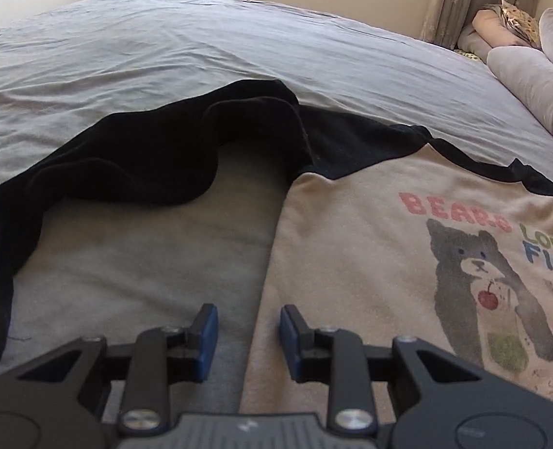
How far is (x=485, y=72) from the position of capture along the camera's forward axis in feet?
3.364

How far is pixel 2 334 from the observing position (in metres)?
0.109

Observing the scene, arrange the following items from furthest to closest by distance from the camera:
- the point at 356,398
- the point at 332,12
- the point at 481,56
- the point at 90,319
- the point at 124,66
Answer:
the point at 332,12
the point at 481,56
the point at 124,66
the point at 90,319
the point at 356,398

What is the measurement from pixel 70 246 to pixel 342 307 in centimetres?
14.7

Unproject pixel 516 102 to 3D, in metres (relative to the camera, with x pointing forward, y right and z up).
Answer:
(0.777, 0.648, 0.325)

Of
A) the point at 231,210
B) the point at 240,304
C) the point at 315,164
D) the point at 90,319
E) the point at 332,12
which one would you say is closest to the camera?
the point at 90,319

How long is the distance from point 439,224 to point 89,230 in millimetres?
234

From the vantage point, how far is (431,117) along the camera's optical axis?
45.2 cm

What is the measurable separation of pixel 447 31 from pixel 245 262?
2375 millimetres

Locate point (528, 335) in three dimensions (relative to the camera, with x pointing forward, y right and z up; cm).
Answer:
(17.9, 15.8, -6.8)

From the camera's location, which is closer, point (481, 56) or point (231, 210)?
point (231, 210)

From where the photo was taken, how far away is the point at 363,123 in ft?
1.108

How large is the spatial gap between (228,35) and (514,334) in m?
0.668

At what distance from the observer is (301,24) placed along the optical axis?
2.926ft

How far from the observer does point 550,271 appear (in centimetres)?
23.3

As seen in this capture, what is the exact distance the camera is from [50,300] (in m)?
0.145

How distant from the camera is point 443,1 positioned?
1.763 meters

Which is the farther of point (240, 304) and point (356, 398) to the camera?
point (240, 304)

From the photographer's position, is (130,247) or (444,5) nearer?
(130,247)

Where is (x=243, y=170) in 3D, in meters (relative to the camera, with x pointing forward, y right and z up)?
(0.258, -0.024, 0.039)

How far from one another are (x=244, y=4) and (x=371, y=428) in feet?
4.342

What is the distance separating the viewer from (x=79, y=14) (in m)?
0.742

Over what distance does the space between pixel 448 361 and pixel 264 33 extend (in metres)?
0.767
